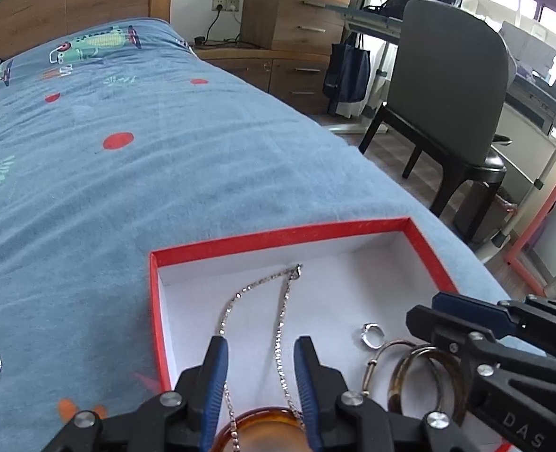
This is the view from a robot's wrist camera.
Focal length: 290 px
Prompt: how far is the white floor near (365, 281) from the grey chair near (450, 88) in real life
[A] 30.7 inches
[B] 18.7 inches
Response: A

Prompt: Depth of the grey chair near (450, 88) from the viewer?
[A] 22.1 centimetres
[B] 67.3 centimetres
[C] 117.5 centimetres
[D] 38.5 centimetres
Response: B

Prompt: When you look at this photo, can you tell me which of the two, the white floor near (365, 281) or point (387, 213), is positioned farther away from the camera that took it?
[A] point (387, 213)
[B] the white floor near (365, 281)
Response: A

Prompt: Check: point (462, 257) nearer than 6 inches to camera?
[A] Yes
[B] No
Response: B

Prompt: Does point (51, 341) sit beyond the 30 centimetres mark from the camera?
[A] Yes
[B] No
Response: B

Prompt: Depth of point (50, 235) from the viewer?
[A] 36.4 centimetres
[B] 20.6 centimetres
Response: B

